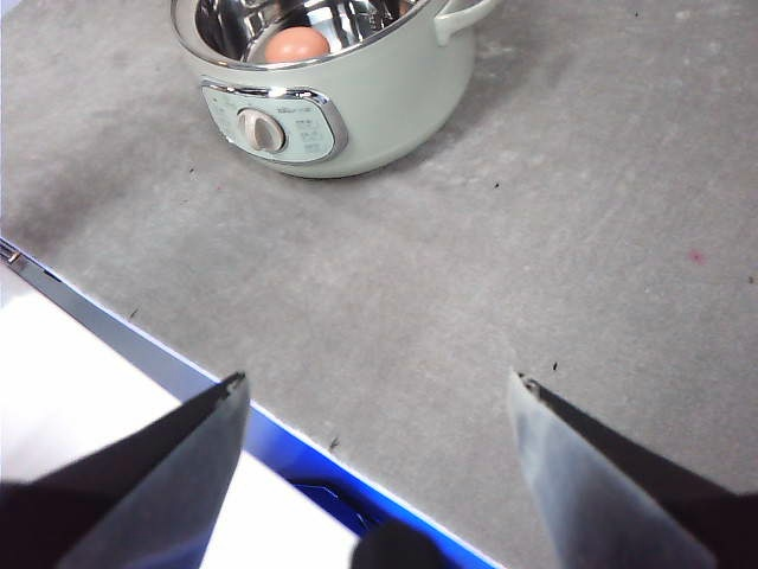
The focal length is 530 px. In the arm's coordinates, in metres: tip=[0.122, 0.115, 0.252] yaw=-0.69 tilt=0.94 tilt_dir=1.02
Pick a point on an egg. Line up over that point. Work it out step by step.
Egg: pixel (297, 45)
Where the gripper would land: (457, 539)
Gap right in the picture ≈ -0.107 m
Gap up in the picture ≈ 0.372 m
Picture right, in the arm's axes = (cos(yaw), sin(yaw)) = (cos(-0.69), sin(-0.69)) = (0.771, -0.637)
Picture up, in the arm's axes = (-sin(yaw), cos(yaw)) = (0.637, 0.771)
Move = gap right · picture right + gap up · picture up = -0.107 · (0.771, -0.637) + 0.372 · (0.637, 0.771) = (0.154, 0.355) m
Target = tip + move = (0.122, 0.115) + (0.154, 0.355) = (0.276, 0.470) m
Length of the move = √(0.154² + 0.355²) = 0.387 m
Lined up to begin with (within 0.02 m)? 0.387 ≥ 0.02, so no
